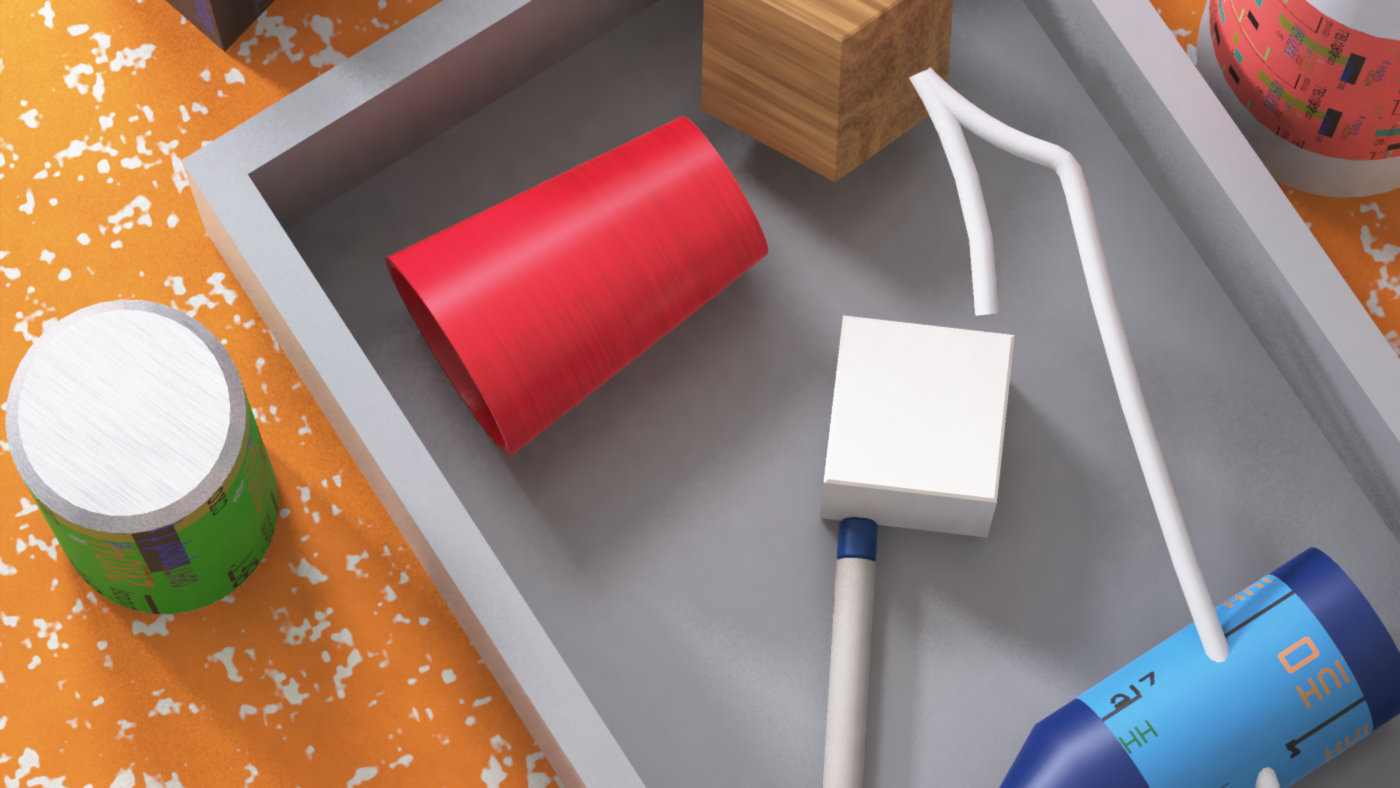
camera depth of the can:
1.39 metres
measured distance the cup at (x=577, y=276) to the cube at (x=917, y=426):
0.11 metres
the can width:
0.06 metres
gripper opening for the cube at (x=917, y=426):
0.05 metres
